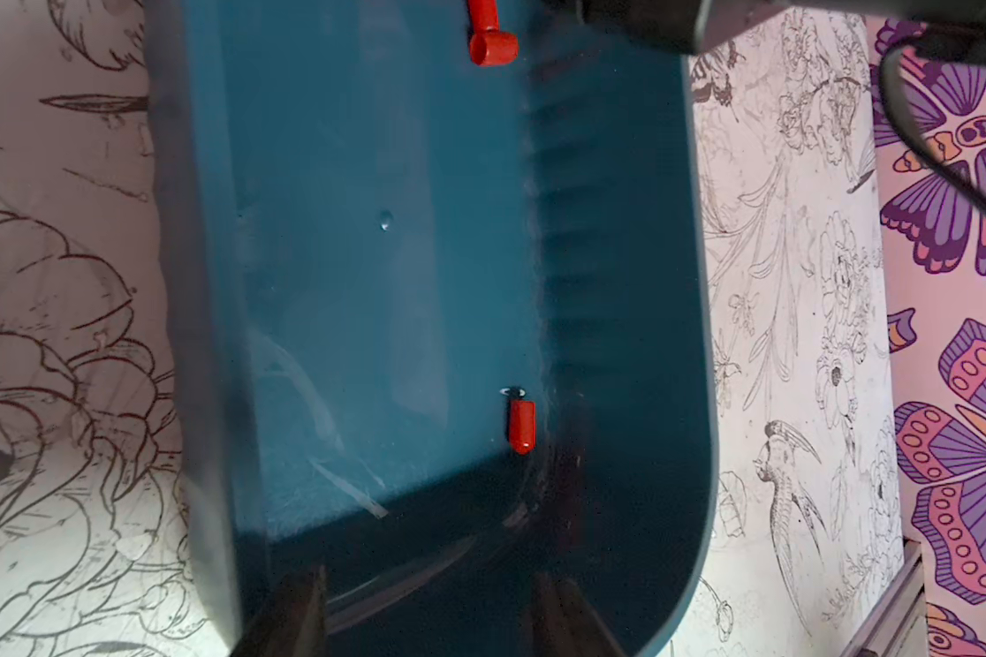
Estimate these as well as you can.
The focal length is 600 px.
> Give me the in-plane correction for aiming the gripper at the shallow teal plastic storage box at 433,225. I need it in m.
0.001 metres to the right, 0.012 metres up
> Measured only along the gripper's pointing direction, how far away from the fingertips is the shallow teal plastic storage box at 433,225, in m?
about 0.123 metres
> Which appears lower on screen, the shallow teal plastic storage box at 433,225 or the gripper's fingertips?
the gripper's fingertips
